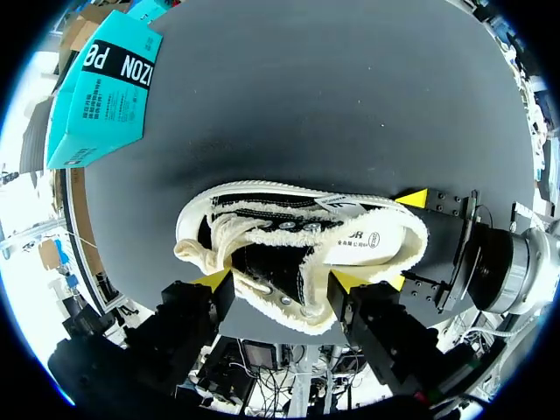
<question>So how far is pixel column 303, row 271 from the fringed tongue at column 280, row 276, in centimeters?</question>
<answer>1.9</answer>
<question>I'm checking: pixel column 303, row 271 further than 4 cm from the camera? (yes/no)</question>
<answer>Yes.</answer>
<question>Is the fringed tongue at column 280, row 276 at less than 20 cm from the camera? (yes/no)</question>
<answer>Yes.</answer>
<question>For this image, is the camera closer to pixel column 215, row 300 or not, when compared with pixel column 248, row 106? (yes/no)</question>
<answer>Yes.</answer>
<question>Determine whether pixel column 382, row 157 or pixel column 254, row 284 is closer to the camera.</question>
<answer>pixel column 254, row 284</answer>
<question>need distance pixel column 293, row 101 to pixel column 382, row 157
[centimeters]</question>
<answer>11.4</answer>
